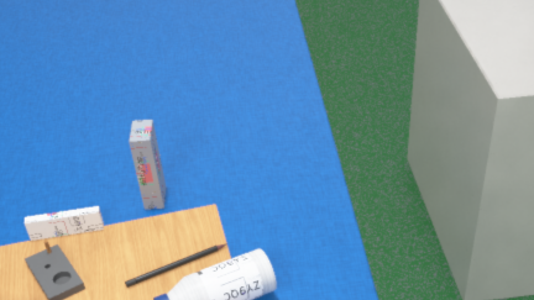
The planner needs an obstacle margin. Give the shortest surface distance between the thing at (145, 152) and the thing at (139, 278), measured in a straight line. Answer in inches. 4
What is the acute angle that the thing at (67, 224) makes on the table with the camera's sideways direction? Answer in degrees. 9
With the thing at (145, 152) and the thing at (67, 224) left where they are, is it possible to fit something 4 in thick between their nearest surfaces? no
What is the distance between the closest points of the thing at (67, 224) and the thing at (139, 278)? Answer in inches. 4
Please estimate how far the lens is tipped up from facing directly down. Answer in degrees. 54
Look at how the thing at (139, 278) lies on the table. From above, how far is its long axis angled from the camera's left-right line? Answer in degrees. 28
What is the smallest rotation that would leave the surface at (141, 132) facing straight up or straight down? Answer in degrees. 0
